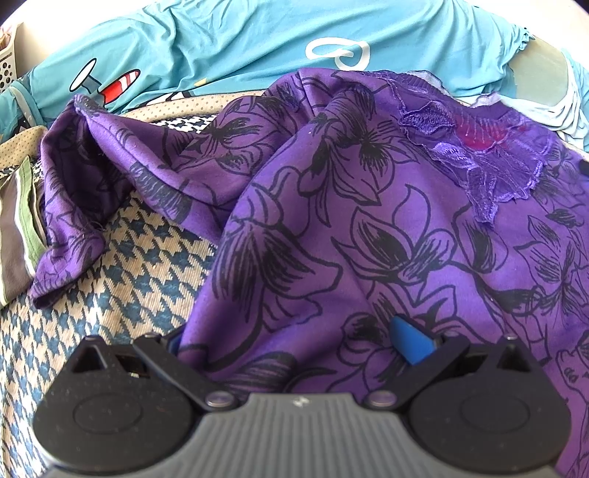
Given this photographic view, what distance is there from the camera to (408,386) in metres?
0.064

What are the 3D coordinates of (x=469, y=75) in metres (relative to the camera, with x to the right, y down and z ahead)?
(0.217, -0.230, 0.247)

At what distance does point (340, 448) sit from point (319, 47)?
0.357m

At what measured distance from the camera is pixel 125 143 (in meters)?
0.135

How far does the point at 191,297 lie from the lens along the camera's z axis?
0.158 metres

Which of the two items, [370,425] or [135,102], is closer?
[370,425]

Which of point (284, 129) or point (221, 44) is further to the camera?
point (221, 44)

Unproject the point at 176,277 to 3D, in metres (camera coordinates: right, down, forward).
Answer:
(-0.081, 0.016, 0.166)

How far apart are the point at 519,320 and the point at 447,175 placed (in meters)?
0.126

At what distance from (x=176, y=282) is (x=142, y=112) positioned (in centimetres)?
27.2

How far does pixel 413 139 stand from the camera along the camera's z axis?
0.698ft

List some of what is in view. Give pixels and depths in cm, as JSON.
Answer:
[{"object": "houndstooth cover", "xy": [139, 257], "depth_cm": 17.4}]

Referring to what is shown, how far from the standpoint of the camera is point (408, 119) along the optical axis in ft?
0.702

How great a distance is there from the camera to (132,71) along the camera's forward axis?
27.5 centimetres

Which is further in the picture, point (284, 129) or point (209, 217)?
point (284, 129)

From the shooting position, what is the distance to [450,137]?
0.708ft

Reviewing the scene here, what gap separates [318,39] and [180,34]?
0.585 feet

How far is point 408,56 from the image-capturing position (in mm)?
251
